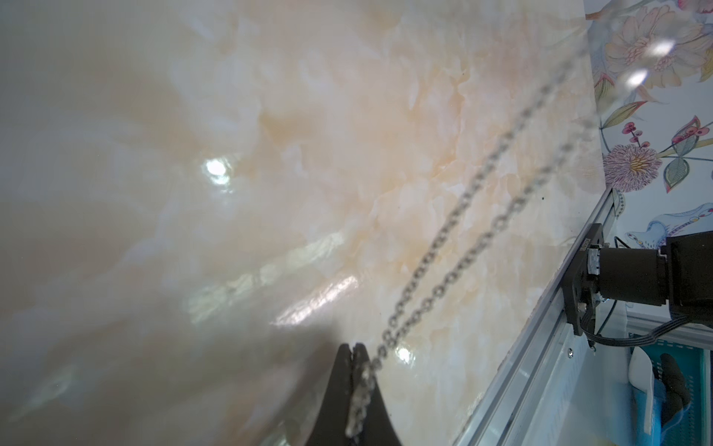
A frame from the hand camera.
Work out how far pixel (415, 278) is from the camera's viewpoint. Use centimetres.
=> 13.1
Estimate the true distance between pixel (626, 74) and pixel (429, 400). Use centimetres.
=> 68.2
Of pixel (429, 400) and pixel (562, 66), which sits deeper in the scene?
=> pixel (562, 66)
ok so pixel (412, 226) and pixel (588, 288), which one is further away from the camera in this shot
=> pixel (588, 288)
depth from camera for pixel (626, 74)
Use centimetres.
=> 47.4
